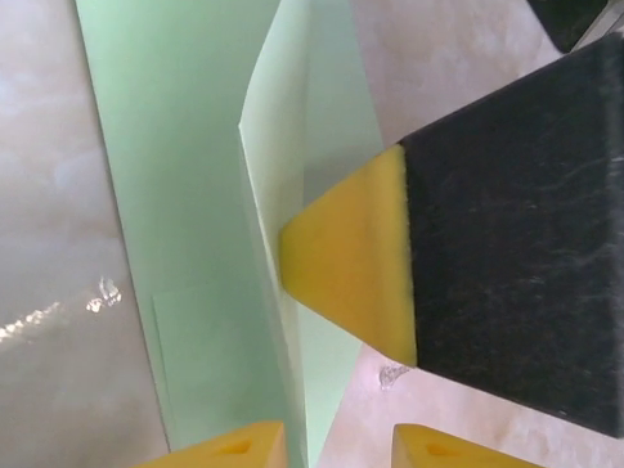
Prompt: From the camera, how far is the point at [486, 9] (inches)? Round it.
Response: 9 in

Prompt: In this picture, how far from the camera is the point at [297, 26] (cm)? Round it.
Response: 16 cm

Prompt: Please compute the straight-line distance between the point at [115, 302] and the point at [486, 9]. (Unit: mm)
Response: 216 mm

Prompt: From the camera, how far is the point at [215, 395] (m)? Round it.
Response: 0.12 m

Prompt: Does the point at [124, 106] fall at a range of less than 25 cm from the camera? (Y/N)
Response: Y

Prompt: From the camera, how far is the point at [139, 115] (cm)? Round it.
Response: 13 cm

